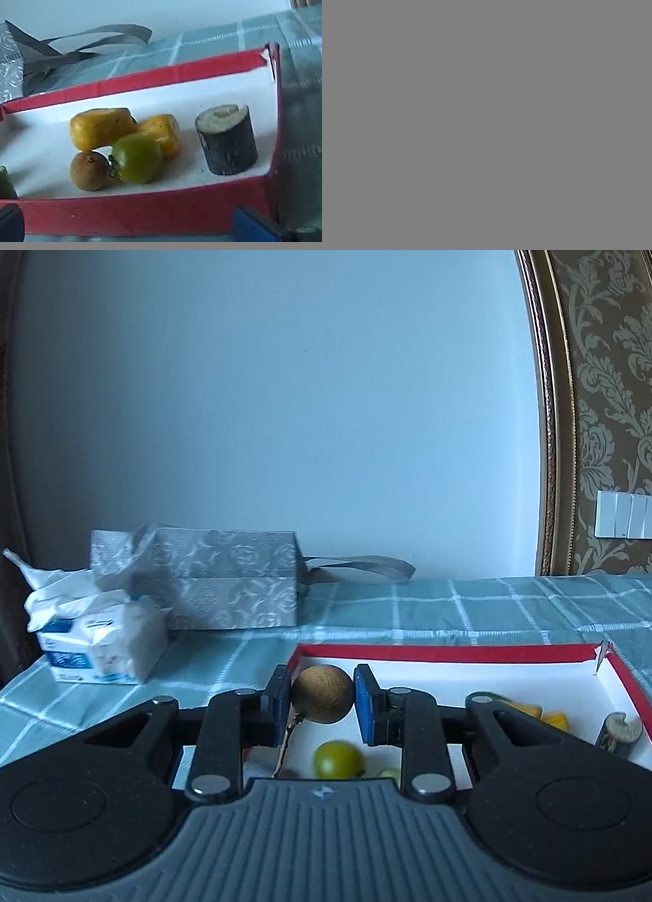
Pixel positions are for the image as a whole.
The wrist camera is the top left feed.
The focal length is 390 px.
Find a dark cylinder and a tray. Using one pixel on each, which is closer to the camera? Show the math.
Dark cylinder: pixel (226, 140), depth ≈ 22.6 cm
Tray: pixel (142, 216), depth ≈ 20.1 cm
Depths: 20.1 < 22.6
Closer: tray
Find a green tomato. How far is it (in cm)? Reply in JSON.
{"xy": [137, 159], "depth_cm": 25.0}
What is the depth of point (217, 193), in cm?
17.9
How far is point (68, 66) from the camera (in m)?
0.65
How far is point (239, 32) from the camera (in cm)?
51.7
